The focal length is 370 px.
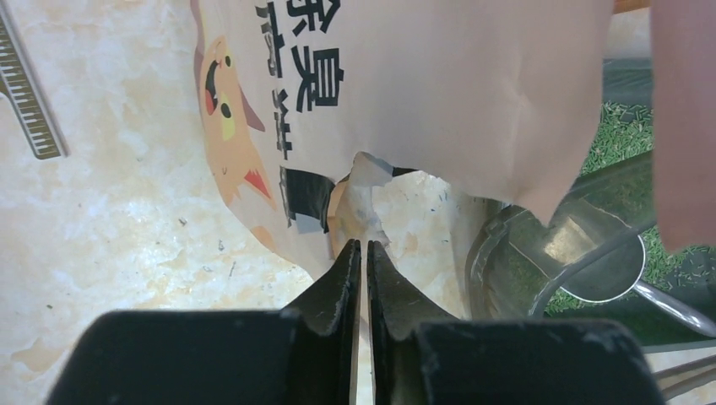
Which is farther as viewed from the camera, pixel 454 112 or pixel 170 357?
pixel 454 112

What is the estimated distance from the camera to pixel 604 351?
32mm

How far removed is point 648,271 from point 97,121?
550mm

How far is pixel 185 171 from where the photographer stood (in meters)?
0.312

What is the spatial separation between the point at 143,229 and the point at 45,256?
84 mm

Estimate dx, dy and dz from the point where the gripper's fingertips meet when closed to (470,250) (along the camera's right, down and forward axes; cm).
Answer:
(10.6, 2.8, 21.2)

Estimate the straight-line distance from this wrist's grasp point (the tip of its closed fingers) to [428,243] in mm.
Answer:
215

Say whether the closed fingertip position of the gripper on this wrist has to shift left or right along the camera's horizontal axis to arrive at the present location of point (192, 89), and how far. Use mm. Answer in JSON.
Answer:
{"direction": "left", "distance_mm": 142}

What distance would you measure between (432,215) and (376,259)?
238mm

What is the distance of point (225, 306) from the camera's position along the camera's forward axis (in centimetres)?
33.8

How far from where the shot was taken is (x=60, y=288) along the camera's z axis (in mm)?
315

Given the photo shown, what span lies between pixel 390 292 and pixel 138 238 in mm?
304

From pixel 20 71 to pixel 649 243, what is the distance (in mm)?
591

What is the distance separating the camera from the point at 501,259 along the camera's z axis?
0.303 m

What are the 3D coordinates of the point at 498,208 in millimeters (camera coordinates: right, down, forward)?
(122, 6, 329)

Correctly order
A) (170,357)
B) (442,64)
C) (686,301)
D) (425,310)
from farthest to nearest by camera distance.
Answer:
(686,301) > (442,64) > (425,310) > (170,357)

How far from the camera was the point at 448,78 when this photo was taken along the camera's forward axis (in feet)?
0.403

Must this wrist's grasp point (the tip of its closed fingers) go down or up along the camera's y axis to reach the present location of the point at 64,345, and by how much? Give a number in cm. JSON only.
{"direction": "down", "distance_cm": 10.9}

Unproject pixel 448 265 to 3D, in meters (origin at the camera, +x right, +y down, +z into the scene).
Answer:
(0.084, 0.062, 0.361)

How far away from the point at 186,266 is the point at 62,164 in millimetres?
129

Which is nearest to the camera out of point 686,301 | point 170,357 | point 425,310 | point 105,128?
point 170,357

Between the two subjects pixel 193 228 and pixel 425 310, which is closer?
pixel 425 310

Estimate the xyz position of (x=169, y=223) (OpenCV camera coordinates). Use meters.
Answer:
(-0.171, 0.018, 0.318)

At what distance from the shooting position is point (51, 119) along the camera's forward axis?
0.953ft

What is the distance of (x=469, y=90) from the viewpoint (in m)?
0.123

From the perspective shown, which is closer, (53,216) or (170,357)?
(170,357)

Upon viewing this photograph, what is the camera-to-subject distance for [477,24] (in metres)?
0.114
